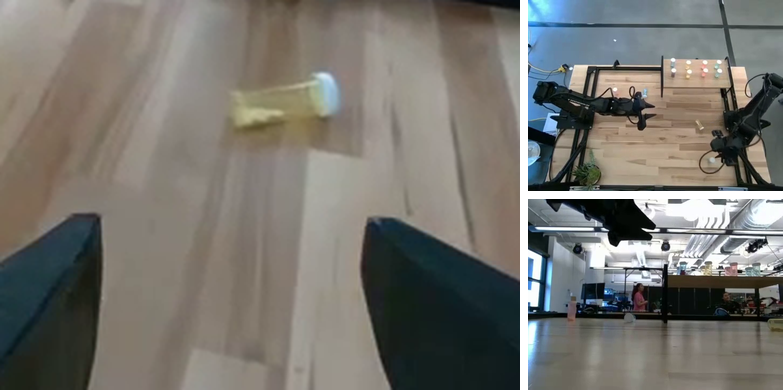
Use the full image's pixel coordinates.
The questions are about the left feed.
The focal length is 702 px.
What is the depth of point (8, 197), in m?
0.36
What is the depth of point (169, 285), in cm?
32.9
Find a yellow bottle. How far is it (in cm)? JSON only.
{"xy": [285, 104], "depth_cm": 42.0}
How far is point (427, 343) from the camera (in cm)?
8.5
